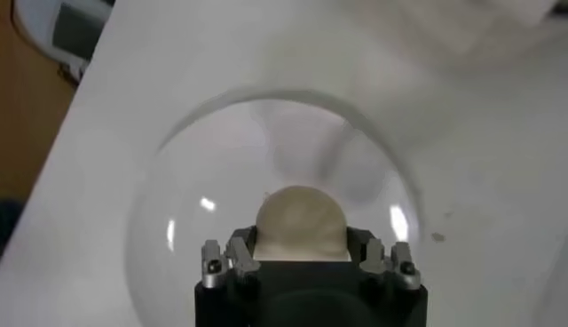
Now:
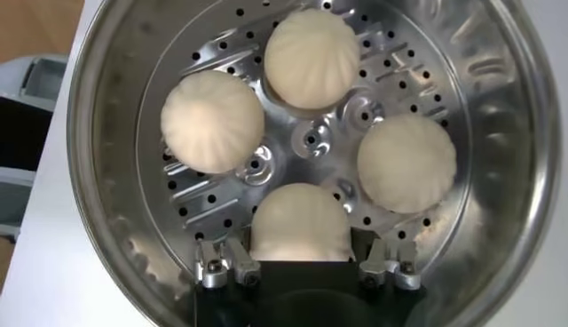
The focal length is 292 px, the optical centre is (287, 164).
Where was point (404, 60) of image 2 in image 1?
out of view
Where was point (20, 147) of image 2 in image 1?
out of view
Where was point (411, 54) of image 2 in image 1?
out of view
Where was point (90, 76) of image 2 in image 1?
out of view
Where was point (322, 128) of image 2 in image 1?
out of view
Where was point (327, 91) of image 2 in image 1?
out of view
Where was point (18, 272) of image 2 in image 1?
out of view
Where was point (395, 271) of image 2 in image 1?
on the gripper
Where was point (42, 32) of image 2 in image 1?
out of view
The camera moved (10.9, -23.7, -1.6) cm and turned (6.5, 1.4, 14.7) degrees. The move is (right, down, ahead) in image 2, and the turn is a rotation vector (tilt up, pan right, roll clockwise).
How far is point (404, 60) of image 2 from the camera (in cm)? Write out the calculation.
In image 1: out of view, so can't triangulate
Depth by eye ≈ 25.0 cm
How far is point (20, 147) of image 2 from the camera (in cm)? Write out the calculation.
In image 1: out of view, so can't triangulate
Depth by eye ≈ 70.3 cm
